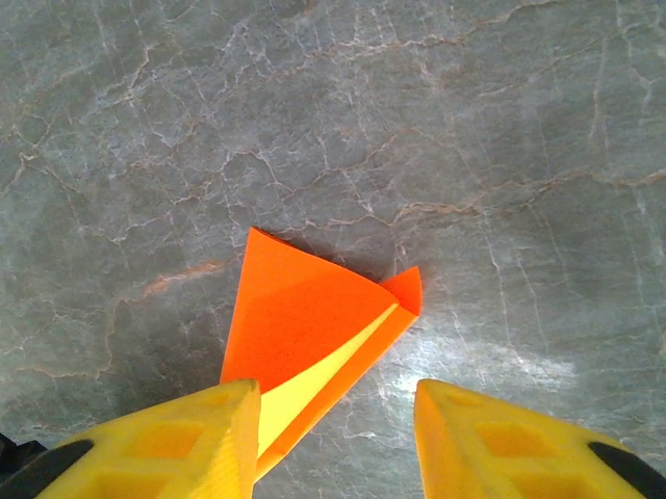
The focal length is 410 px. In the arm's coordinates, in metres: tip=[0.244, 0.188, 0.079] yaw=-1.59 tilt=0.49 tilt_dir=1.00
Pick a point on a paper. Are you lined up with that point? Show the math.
Paper: pixel (307, 312)
Where the gripper would land: (408, 311)
Error right in the image: about -0.038 m
Error up in the image: about -0.004 m
Image right, in the arm's axes = (cos(yaw), sin(yaw)) = (cos(-1.59), sin(-1.59)) = (-0.019, -1.000)
Image up, in the arm's axes = (-sin(yaw), cos(yaw)) = (1.000, -0.019)
Move = error right * image right + error up * image up = -0.038 * (-0.019, -1.000) + (-0.004) * (1.000, -0.019) = (-0.003, 0.038) m
Goal = tip + move = (0.244, 0.188) + (-0.003, 0.038) = (0.241, 0.226) m
Length of the move = sqrt((-0.003)^2 + 0.038^2) = 0.038 m
Lined up (within 0.02 m)? 0.038 >= 0.02, so no
